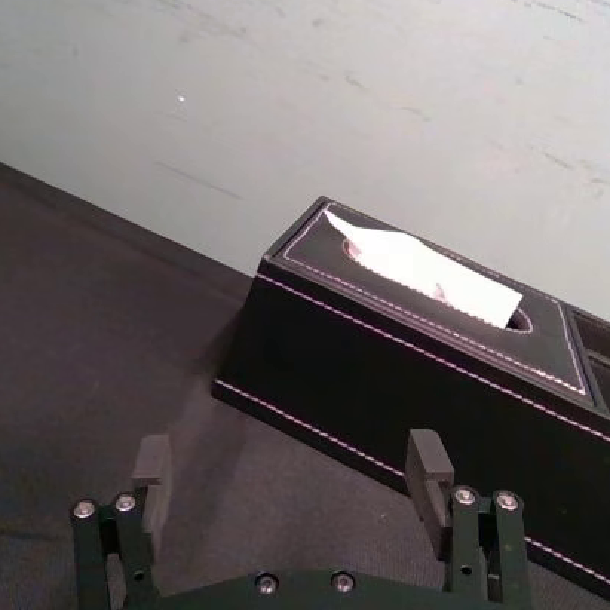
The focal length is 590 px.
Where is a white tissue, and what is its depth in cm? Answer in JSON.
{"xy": [392, 254], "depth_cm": 34.0}
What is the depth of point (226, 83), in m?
0.691
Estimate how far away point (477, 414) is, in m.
0.285
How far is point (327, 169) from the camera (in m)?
0.687
